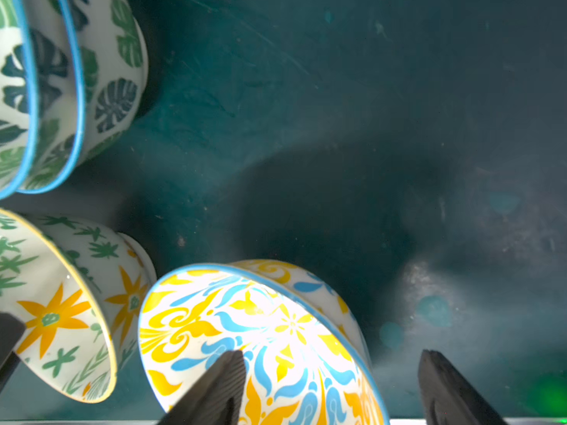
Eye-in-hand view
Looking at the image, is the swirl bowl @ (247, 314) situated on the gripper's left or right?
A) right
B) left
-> B)
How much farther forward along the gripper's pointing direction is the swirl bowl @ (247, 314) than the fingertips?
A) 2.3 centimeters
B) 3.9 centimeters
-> B)
